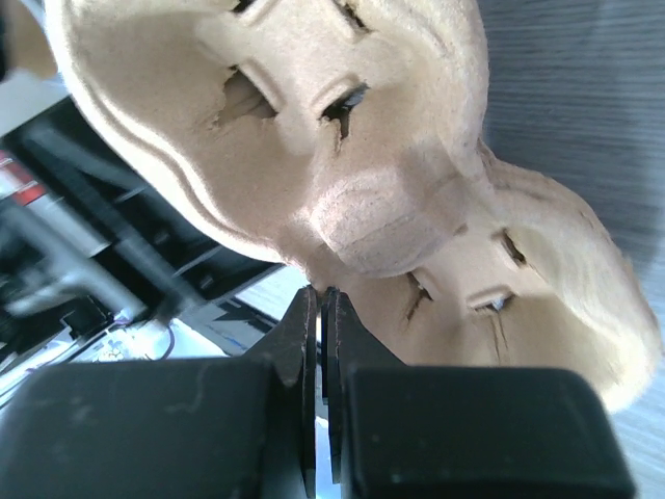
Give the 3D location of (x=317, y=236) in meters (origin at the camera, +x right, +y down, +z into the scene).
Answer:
(-0.006, -0.004, 0.138)

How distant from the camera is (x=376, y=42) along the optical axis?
0.11m

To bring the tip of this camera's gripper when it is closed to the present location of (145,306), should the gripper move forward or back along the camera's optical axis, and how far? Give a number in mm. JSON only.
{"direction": "forward", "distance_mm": 30}

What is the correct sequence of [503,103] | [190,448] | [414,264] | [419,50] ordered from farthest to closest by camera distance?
[503,103], [414,264], [419,50], [190,448]

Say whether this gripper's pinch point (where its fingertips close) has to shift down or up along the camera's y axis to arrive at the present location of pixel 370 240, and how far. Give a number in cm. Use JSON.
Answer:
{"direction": "up", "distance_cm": 2.1}

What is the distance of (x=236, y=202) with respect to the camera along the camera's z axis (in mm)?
138

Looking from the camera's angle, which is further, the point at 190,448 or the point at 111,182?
the point at 111,182

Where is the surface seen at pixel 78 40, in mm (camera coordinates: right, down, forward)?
(-69, -57, 109)

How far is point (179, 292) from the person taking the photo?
183mm

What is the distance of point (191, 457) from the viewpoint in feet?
0.10

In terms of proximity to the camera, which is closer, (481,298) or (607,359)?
(607,359)

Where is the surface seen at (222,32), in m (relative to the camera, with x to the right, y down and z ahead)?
(-0.035, -0.068, 0.127)

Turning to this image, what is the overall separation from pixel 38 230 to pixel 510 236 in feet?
0.57

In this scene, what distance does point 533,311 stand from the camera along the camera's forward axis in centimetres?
15.9

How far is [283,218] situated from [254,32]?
6.0 centimetres

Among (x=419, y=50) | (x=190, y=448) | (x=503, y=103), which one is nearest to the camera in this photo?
(x=190, y=448)

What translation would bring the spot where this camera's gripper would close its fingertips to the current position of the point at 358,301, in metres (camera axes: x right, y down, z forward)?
(0.012, 0.002, 0.004)

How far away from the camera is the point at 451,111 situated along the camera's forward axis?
0.10 m

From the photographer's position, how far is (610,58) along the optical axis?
128 millimetres

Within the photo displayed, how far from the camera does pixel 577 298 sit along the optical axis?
125 millimetres

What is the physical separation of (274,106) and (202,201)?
0.135ft

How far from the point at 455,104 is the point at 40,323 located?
0.842 ft

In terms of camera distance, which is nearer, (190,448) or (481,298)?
(190,448)

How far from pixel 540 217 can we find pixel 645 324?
0.163 feet

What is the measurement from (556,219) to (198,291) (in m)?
0.15

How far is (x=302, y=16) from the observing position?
0.12 meters

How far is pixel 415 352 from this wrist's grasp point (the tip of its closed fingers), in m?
0.05
